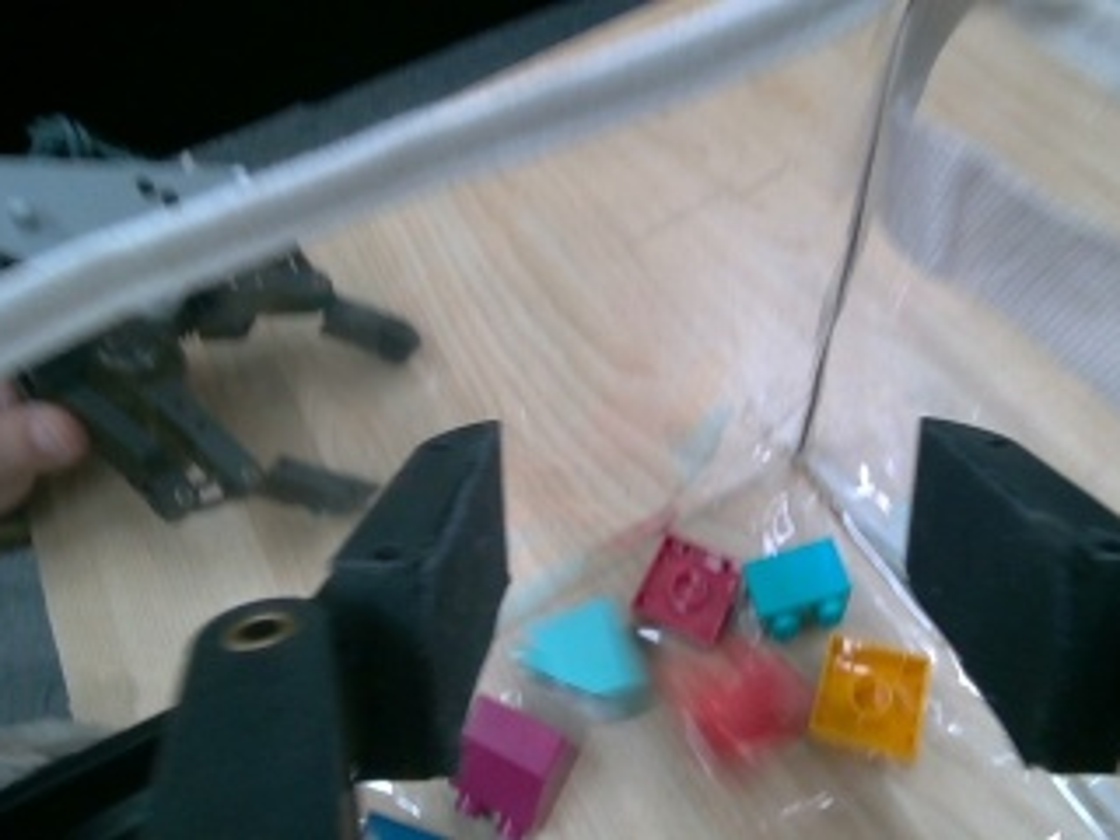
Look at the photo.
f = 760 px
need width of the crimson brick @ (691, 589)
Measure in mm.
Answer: 32 millimeters
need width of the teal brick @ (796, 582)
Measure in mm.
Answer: 33 millimeters
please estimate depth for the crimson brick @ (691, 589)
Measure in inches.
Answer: Estimated at 10.6 inches.
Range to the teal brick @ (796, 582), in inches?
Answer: 9.7 inches, roughly.
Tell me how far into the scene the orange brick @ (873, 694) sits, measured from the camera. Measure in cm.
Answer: Roughly 23.7 centimeters from the viewpoint.
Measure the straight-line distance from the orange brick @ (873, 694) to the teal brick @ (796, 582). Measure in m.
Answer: About 0.041 meters.
